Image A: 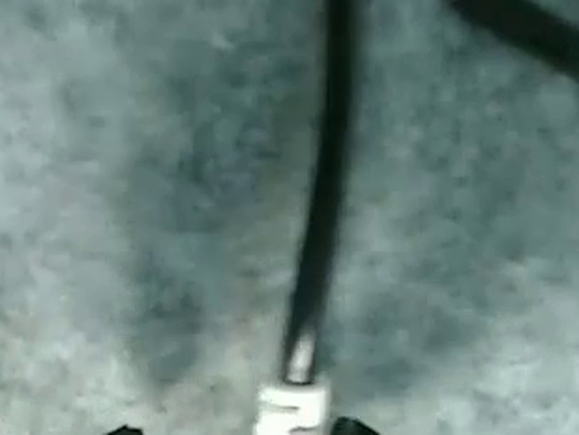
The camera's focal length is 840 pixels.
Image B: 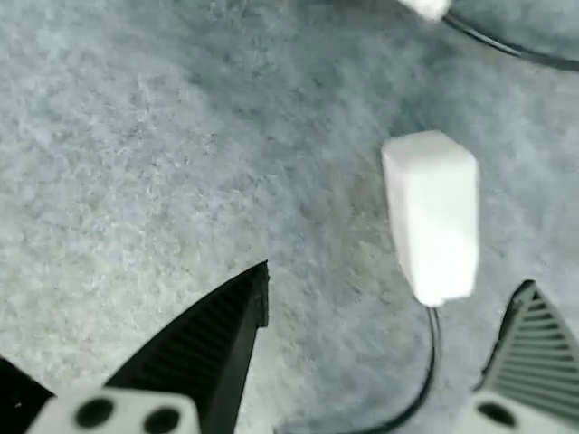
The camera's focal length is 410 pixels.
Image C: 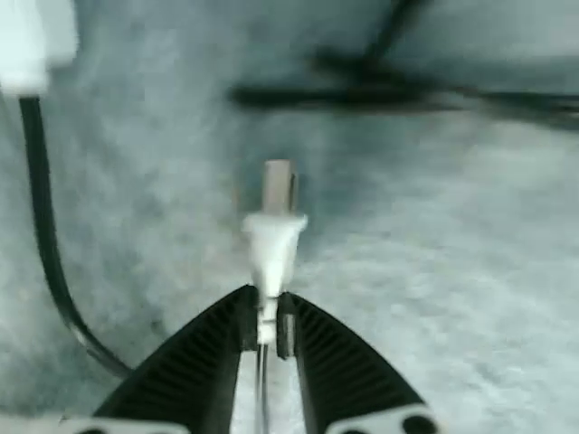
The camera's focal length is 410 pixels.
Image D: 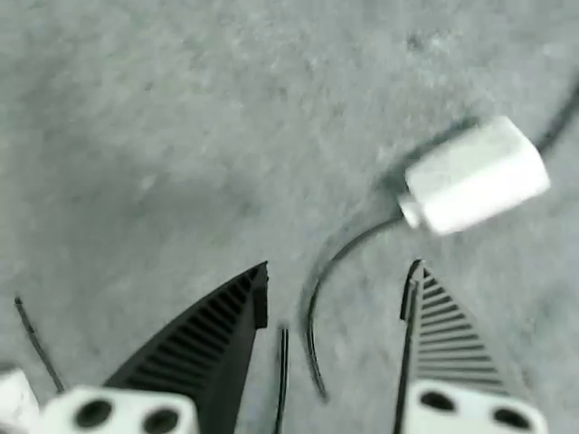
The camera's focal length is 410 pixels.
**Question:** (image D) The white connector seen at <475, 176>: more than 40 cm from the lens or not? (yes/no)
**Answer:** no

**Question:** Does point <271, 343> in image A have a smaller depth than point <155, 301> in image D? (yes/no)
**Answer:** yes

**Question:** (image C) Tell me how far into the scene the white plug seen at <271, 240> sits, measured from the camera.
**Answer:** about 12.0 cm

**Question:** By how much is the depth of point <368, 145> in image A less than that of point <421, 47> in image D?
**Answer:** 6.6 cm

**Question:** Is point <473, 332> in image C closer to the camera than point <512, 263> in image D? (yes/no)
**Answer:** yes

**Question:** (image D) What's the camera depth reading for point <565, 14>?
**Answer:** about 16.9 cm

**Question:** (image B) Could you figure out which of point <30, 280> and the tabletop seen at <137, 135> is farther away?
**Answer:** point <30, 280>

